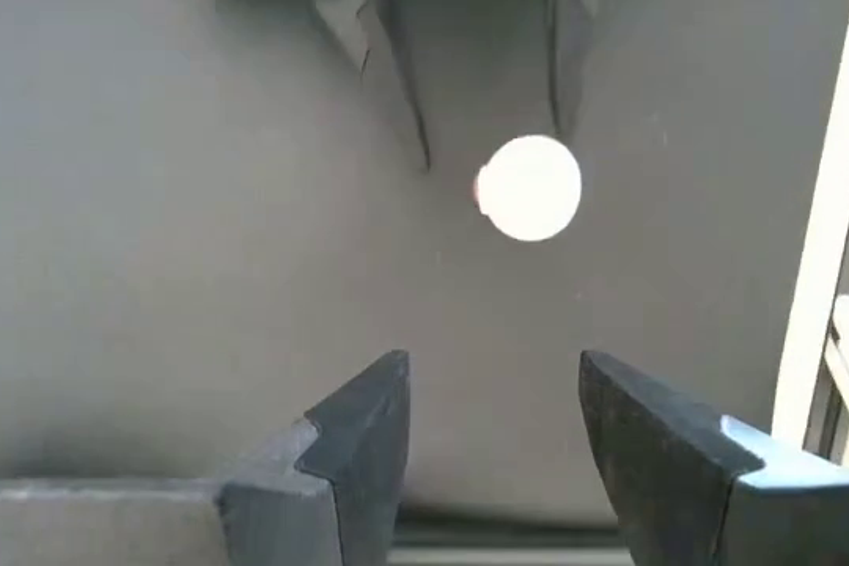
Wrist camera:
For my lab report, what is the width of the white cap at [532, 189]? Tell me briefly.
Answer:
The span of the white cap at [532, 189] from edge to edge is 2.9 cm.
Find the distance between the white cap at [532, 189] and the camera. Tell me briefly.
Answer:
Along the camera's viewing axis, the white cap at [532, 189] is 14.0 cm out.
